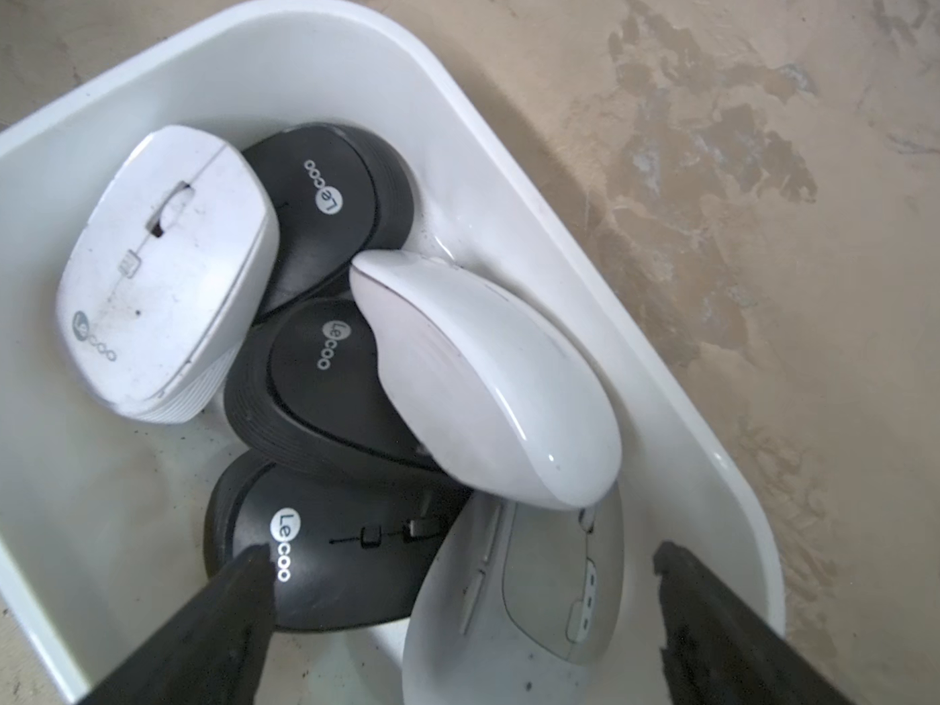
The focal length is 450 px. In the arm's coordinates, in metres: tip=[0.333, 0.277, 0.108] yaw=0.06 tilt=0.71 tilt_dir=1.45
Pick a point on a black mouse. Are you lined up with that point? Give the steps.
Black mouse: pixel (355, 539)
Spot straight below the gripper: (439, 518)
Offset right in the picture: about -0.028 m
Offset up in the picture: about -0.005 m
Picture right, in the arm's axes = (cos(yaw), sin(yaw)) = (cos(0.06), sin(0.06)) = (0.998, 0.060)
Picture up, in the arm's axes = (-sin(yaw), cos(yaw)) = (-0.060, 0.998)
Move = offset right * picture right + offset up * picture up = -0.028 * (0.998, 0.060) + (-0.005) * (-0.060, 0.998) = (-0.028, -0.007) m
Goal = tip + move = (0.333, 0.277) + (-0.028, -0.007) = (0.305, 0.270) m
Distance to move = sqrt((-0.028)^2 + (-0.007)^2) = 0.029 m
Lined up (within 0.02 m)? 0.029 >= 0.02, so no
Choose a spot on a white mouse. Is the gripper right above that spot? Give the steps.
White mouse: pixel (489, 383)
Spot straight below the gripper: (439, 518)
Offset right in the picture: about 0.008 m
Offset up in the picture: about 0.040 m
Picture right, in the arm's axes = (cos(yaw), sin(yaw)) = (cos(0.06), sin(0.06)) = (0.998, 0.060)
Picture up, in the arm's axes = (-sin(yaw), cos(yaw)) = (-0.060, 0.998)
Move = offset right * picture right + offset up * picture up = 0.008 * (0.998, 0.060) + 0.040 * (-0.060, 0.998) = (0.006, 0.040) m
Goal = tip + move = (0.333, 0.277) + (0.006, 0.040) = (0.339, 0.317) m
Distance to move = sqrt(0.006^2 + 0.040^2) = 0.040 m
Lined up (within 0.02 m)? 0.040 >= 0.02, so no
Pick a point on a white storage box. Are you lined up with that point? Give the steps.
White storage box: pixel (73, 489)
Spot straight below the gripper: (439, 518)
Offset right in the picture: about -0.113 m
Offset up in the picture: about 0.011 m
Picture right, in the arm's axes = (cos(yaw), sin(yaw)) = (cos(0.06), sin(0.06)) = (0.998, 0.060)
Picture up, in the arm's axes = (-sin(yaw), cos(yaw)) = (-0.060, 0.998)
Move = offset right * picture right + offset up * picture up = -0.113 * (0.998, 0.060) + 0.011 * (-0.060, 0.998) = (-0.113, 0.004) m
Goal = tip + move = (0.333, 0.277) + (-0.113, 0.004) = (0.220, 0.281) m
Distance to move = sqrt((-0.113)^2 + 0.004^2) = 0.113 m
Lined up (within 0.02 m)? 0.113 >= 0.02, so no
